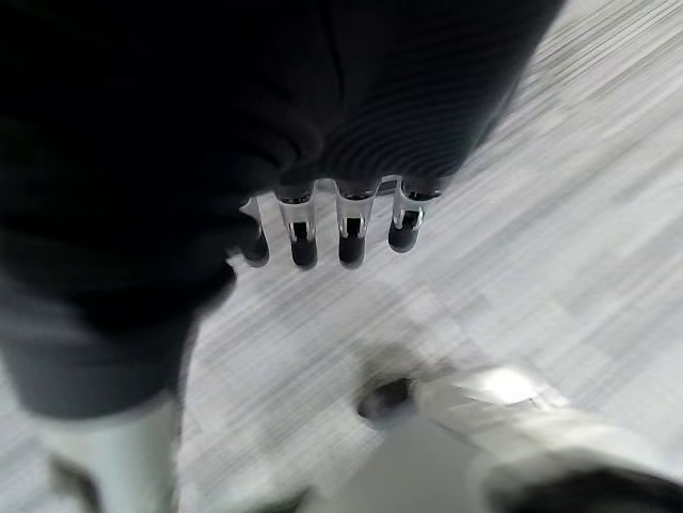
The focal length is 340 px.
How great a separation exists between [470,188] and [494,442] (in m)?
0.41

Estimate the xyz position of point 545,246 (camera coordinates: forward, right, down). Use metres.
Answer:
(0.539, 0.351, -0.042)

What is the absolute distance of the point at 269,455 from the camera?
1.719ft

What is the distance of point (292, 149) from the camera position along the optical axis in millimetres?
61

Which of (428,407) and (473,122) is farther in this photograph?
(428,407)

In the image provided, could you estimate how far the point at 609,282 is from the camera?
531mm

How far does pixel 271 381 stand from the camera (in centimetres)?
53.3

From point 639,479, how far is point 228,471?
0.51m

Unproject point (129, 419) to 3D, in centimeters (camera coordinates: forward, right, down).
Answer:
(6.2, -3.6, 2.7)

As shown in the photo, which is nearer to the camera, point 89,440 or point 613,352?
point 89,440

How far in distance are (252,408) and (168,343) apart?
51.7 centimetres

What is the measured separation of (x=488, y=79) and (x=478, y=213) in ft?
1.75

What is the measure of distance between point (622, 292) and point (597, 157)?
0.718 ft

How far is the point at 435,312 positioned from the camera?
0.54m

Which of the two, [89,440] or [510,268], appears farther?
[510,268]

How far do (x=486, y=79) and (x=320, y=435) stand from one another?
1.794 ft

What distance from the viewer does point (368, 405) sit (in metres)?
0.52

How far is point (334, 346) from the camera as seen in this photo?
1.761ft

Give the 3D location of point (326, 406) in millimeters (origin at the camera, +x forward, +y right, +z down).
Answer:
(530, 1, 210)

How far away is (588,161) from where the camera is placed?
54.5 cm

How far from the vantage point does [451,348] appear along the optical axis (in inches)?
20.99
